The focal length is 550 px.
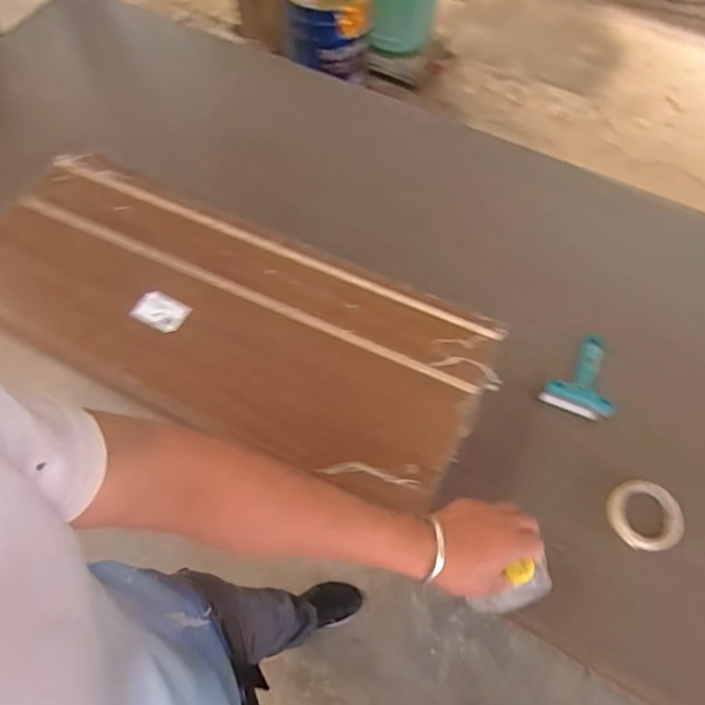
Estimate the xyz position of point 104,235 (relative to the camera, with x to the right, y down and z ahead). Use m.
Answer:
(-0.347, -0.162, 0.765)

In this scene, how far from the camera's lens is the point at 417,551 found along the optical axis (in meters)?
0.50

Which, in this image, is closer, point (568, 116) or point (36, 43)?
point (36, 43)

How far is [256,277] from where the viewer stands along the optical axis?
735 millimetres

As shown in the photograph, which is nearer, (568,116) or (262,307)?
(262,307)

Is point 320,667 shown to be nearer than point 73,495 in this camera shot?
No

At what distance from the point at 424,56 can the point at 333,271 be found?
5.716ft

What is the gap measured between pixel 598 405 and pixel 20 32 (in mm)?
1448

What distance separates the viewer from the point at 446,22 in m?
2.20

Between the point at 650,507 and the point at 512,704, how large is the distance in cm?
72.4

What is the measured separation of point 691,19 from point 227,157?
82.90 inches

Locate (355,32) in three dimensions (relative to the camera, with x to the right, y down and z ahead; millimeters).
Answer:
(4, -939, 1714)

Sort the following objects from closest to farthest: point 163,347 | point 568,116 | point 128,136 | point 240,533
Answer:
point 240,533 → point 163,347 → point 128,136 → point 568,116

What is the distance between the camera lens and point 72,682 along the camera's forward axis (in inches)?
10.21

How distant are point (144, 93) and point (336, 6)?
71.9 centimetres

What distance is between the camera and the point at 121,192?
2.622ft

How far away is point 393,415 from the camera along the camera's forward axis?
25.73 inches

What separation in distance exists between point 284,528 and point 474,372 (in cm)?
32.1

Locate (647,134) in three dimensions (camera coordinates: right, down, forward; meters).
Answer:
(1.007, -0.738, 2.027)

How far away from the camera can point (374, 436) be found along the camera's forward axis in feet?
2.11

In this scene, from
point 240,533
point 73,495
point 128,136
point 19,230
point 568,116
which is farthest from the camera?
point 568,116

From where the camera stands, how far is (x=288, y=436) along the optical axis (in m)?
0.64

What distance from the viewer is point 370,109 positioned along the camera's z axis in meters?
1.19
